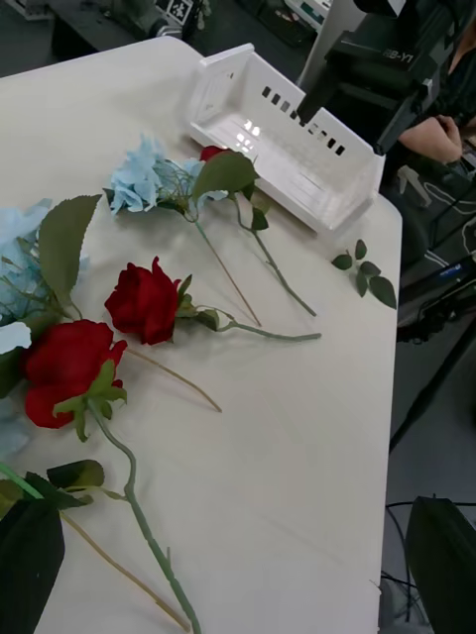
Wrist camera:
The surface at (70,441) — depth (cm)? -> ~33.5 cm
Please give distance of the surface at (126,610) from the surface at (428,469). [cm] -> ~181.4 cm
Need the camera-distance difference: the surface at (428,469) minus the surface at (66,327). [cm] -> ~142.4 cm
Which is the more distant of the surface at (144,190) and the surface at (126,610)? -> the surface at (144,190)
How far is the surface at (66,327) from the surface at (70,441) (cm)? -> ~9.9 cm
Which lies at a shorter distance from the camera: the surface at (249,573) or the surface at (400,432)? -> the surface at (249,573)
